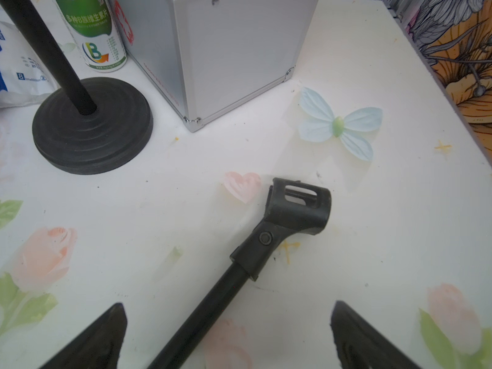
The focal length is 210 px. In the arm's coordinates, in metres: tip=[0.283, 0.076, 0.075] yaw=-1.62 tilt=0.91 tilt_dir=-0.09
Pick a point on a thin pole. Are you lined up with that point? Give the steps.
Thin pole: pixel (31, 32)
Going straight down, the gripper lands at: (226, 307)
Offset right in the image ≈ -0.135 m
Offset up in the image ≈ 0.156 m
Image right, in the arm's axes = (cos(yaw), sin(yaw)) = (cos(-1.62), sin(-1.62)) = (-0.049, -0.999)
Image up, in the arm's axes = (-sin(yaw), cos(yaw)) = (0.999, -0.049)
Move = offset right × image right + offset up × image up = -0.135 × (-0.049, -0.999) + 0.156 × (0.999, -0.049) = (0.162, 0.127) m
Target = tip + move = (0.283, 0.076) + (0.162, 0.127) = (0.445, 0.203) m
Length of the move = √(0.162² + 0.127²) = 0.206 m
Lined up (within 0.02 m)? 0.206 ≥ 0.02, so no
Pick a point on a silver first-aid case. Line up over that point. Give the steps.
Silver first-aid case: pixel (214, 50)
Going straight down, the gripper lands at: (226, 307)
Offset right in the image ≈ -0.014 m
Offset up in the image ≈ 0.181 m
Image right, in the arm's axes = (cos(yaw), sin(yaw)) = (cos(-1.62), sin(-1.62)) = (-0.049, -0.999)
Image up, in the arm's axes = (-sin(yaw), cos(yaw)) = (0.999, -0.049)
Move = offset right × image right + offset up × image up = -0.014 × (-0.049, -0.999) + 0.181 × (0.999, -0.049) = (0.182, 0.005) m
Target = tip + move = (0.283, 0.076) + (0.182, 0.005) = (0.465, 0.081) m
Length of the move = √(0.182² + 0.005²) = 0.182 m
Lined up before the move (within 0.02 m)? 0.182 ≥ 0.02, so no
